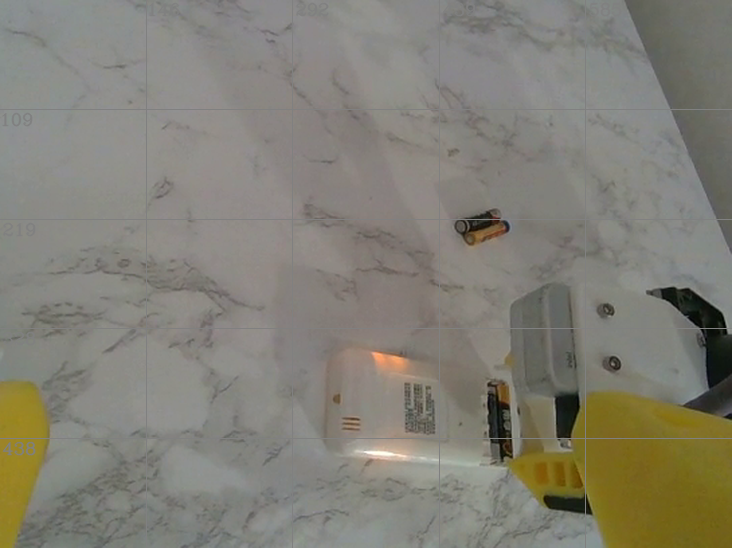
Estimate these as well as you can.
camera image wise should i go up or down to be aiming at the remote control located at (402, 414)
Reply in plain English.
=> The gripper should go down.
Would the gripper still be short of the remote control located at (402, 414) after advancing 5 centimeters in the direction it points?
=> Yes
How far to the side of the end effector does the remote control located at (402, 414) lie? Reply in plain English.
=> 4.7 centimeters to the right, roughly.
